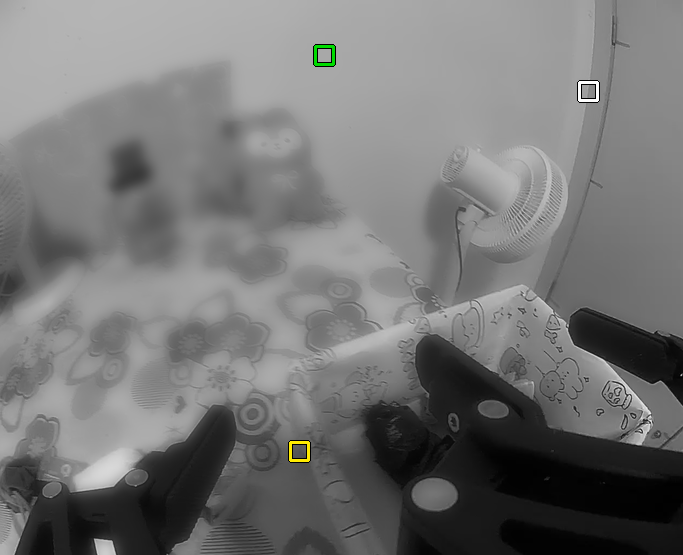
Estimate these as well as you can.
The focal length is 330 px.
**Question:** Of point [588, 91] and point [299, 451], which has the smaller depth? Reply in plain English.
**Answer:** It looks like point [299, 451] is nearer.

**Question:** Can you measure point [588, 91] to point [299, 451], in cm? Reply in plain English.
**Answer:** Looks like 127.0 cm.

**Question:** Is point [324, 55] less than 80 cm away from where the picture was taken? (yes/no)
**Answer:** yes

